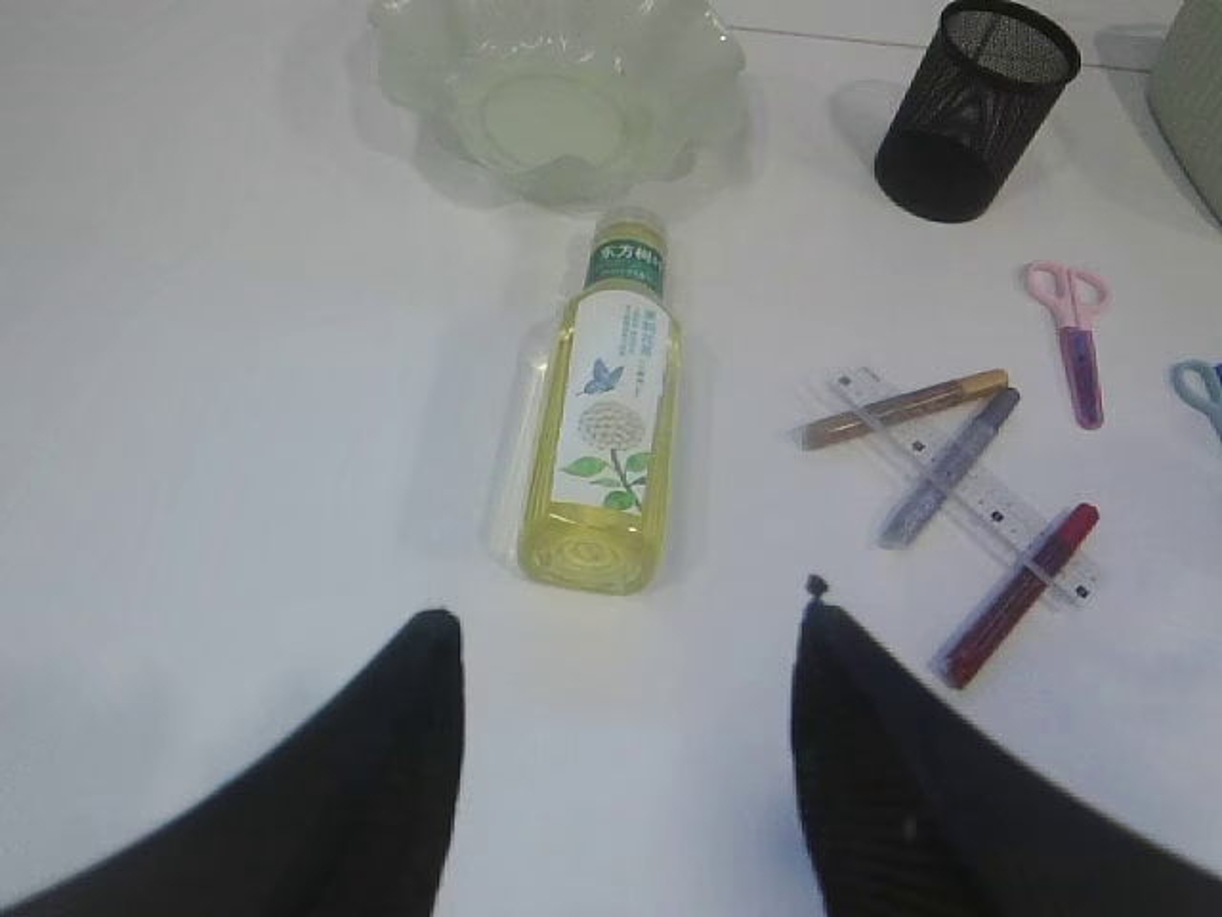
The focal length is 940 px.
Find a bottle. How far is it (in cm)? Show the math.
Location: (600, 476)
Edges: (547, 388), (675, 411)
Apparent span = √((675 − 547)² + (411 − 388)²) = 130 px
Actual span ≈ 5.7 cm
Depth = focal length × actual span / apparent span = 940 × 5.7 / 130 = 41.2 cm
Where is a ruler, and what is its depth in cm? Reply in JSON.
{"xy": [1003, 524], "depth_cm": 46.2}
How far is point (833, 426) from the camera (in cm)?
47.7
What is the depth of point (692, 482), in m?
0.457
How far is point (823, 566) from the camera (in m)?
0.443
